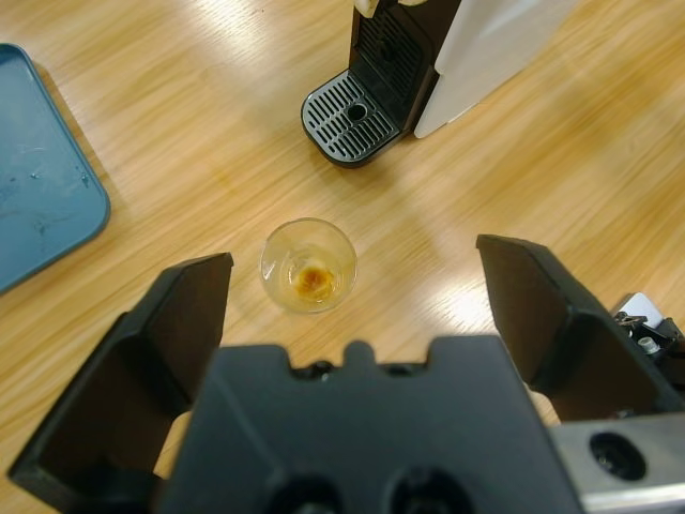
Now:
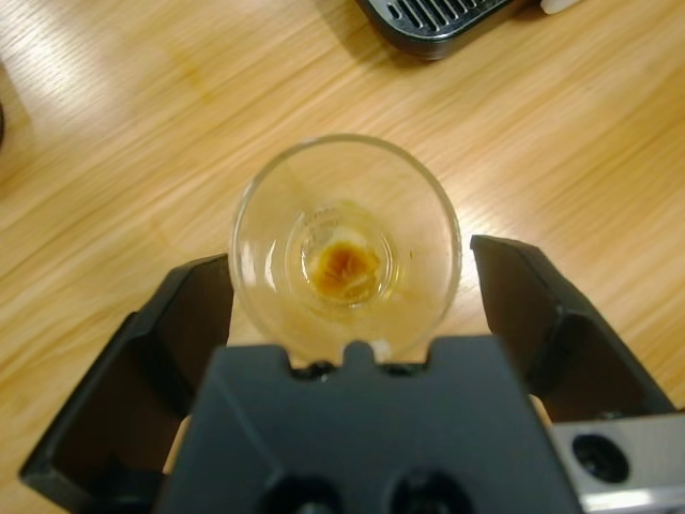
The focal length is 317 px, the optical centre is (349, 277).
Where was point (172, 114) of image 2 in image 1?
[213, 201]
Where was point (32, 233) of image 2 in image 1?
[129, 270]
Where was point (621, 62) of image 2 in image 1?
[467, 159]
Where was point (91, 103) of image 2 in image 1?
[165, 196]
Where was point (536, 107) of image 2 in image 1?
[417, 188]
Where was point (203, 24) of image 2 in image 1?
[229, 152]
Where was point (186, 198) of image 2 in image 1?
[221, 247]
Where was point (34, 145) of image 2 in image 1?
[130, 219]
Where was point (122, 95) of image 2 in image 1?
[184, 192]
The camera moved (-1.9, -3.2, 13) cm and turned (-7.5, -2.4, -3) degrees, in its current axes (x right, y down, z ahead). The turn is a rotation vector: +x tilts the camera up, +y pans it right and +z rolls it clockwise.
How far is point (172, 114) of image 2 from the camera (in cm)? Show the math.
In image 1: (213, 201)
Lens distortion: small
Corrected for the turn = (213, 201) rotated by (7.5, 2.4, 3) degrees = (228, 150)
Disparity in x = 228 − 172 = 56 px
Pixels from centre = 228 − 349 = -121 px
Depth = (focal length × move right − pixels from centre × move ahead) / disparity = (317 × (-1.9) − (-121) × 13) / 56 = (-602.3 − (-1573)) / 56 = 970.7 / 56 = 17.3 cm
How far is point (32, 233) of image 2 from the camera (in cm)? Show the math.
In image 1: (129, 270)
Lens distortion: too large to triangulate
Depth by eye ≈ 16.8 cm
